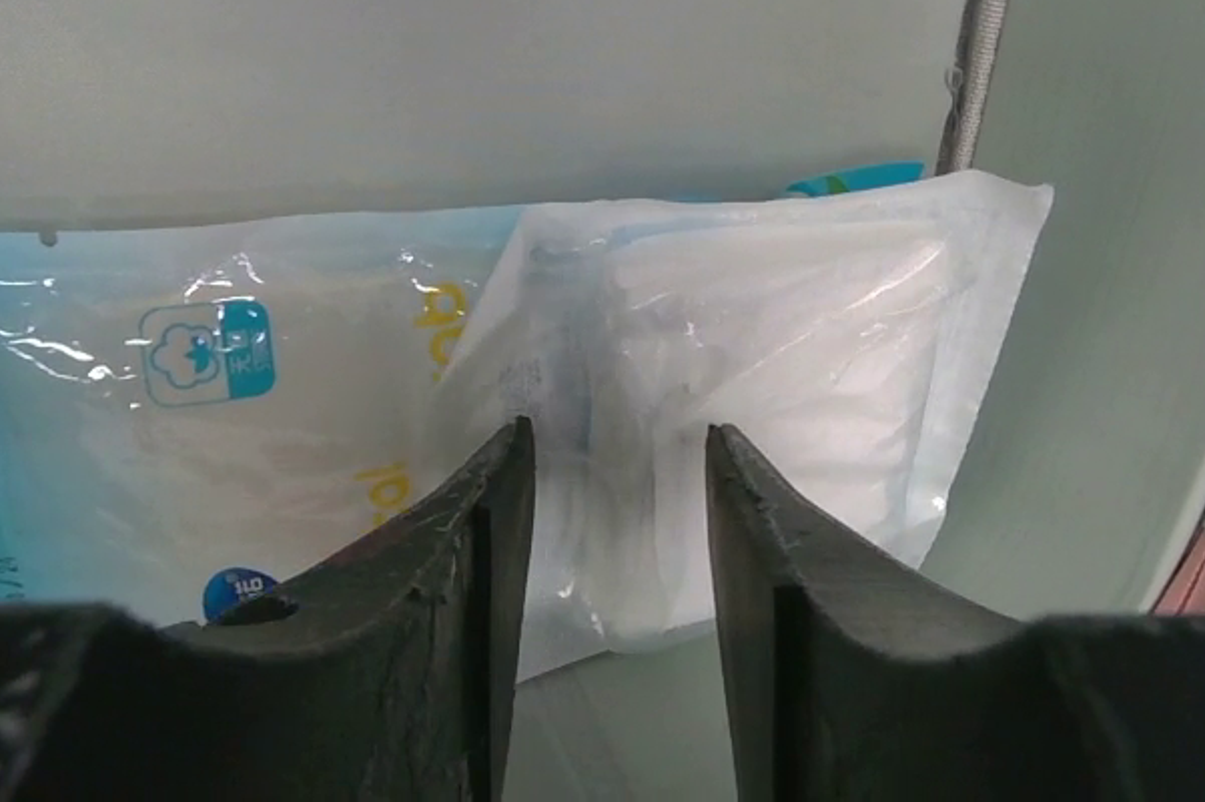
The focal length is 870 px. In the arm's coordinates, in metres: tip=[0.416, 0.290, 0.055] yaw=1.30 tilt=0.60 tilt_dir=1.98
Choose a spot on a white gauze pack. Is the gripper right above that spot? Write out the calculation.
White gauze pack: at (792, 319)
Where the gripper would land: (619, 446)
Offset right in the picture: about 0.027 m
Offset up in the picture: about 0.022 m
Picture right, in the arm's axes = (cos(yaw), sin(yaw)) = (cos(1.30), sin(1.30)) = (0.267, 0.964)
Picture up, in the arm's axes = (-sin(yaw), cos(yaw)) = (-0.964, 0.267)
Move = offset right * picture right + offset up * picture up = 0.027 * (0.267, 0.964) + 0.022 * (-0.964, 0.267) = (-0.014, 0.032) m
Target = tip + move = (0.416, 0.290) + (-0.014, 0.032) = (0.402, 0.322) m
Distance to move = sqrt((-0.014)^2 + 0.032^2) = 0.035 m
Lined up (within 0.02 m)? 0.035 >= 0.02, so no
